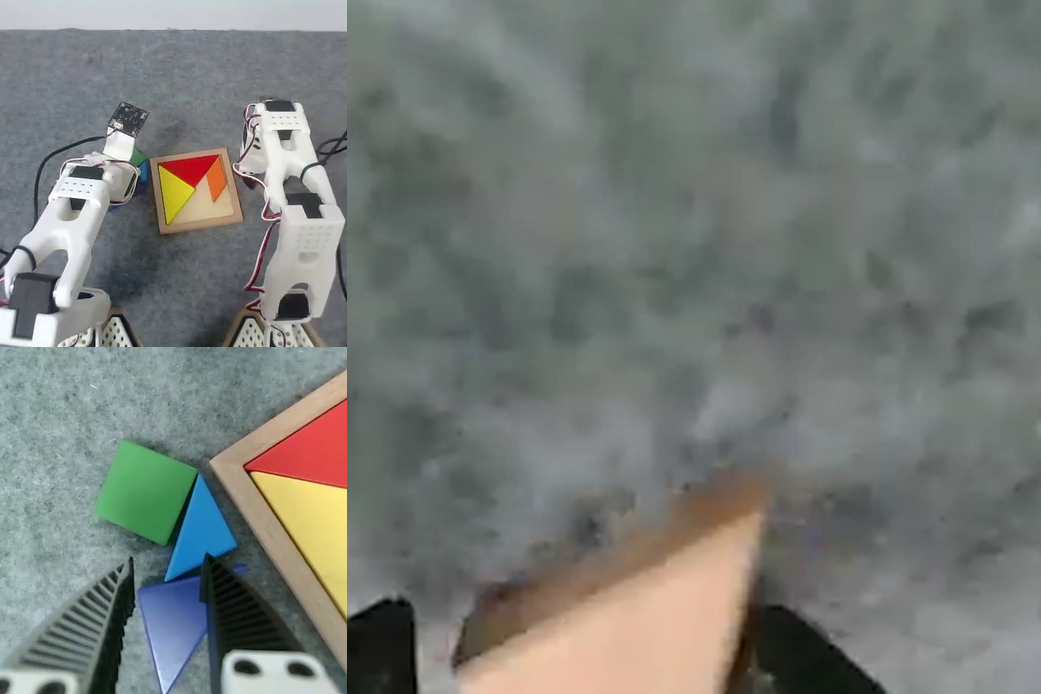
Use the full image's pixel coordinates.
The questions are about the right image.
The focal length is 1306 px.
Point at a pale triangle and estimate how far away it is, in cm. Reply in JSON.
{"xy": [627, 681], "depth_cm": 11.3}
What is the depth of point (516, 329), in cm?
10.4
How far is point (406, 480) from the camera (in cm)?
11.3
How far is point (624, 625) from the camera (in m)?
0.111
